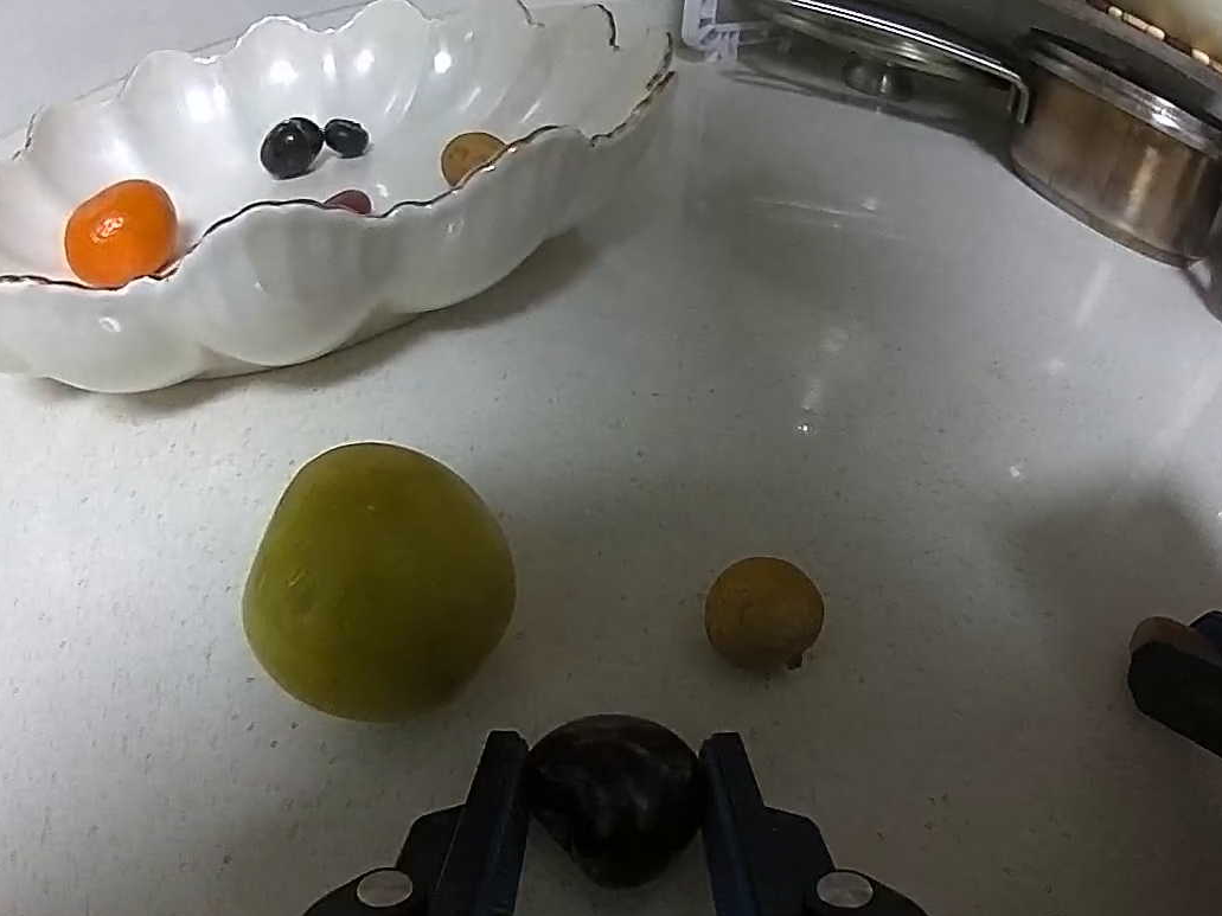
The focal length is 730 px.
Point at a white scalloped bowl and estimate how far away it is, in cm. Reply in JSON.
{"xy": [281, 279], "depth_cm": 13.2}
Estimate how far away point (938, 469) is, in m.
0.18
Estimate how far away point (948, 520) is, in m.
0.17
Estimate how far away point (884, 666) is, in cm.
14.3
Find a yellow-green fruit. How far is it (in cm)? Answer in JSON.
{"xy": [381, 589], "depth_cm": 10.3}
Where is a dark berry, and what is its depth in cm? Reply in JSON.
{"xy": [288, 151], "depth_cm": 24.4}
